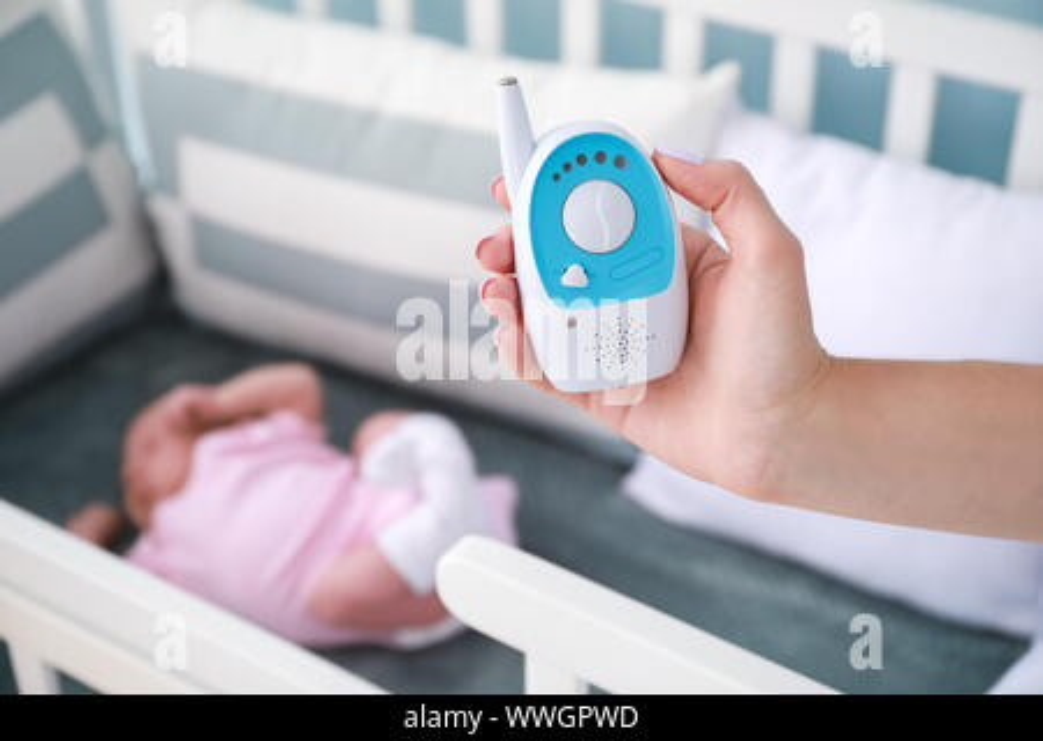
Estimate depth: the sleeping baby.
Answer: Roughly 1.56 meters from the viewpoint.
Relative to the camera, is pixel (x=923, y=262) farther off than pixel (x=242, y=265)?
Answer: No
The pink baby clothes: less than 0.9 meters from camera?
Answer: No
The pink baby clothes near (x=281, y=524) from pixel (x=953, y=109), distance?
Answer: Around 0.59 meters.
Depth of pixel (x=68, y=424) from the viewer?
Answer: It's about 1.74 meters away.
